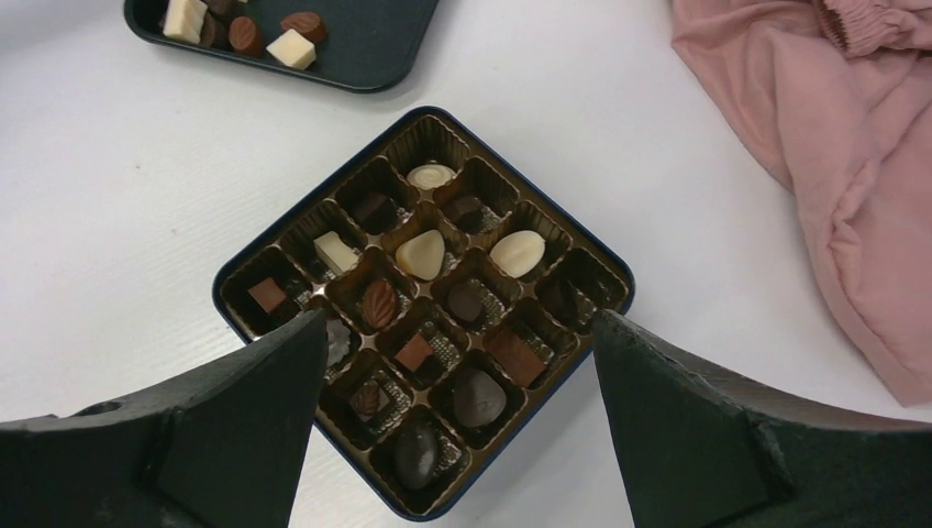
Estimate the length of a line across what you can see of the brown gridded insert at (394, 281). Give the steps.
Physical span ≈ 17.8 cm
Opposite edges: (310, 202), (533, 410)
Apparent span = sqrt((533 - 310)^2 + (410 - 202)^2) = 305 px
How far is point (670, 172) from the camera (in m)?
0.355
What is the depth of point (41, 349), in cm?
31.1
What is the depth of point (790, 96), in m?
0.325
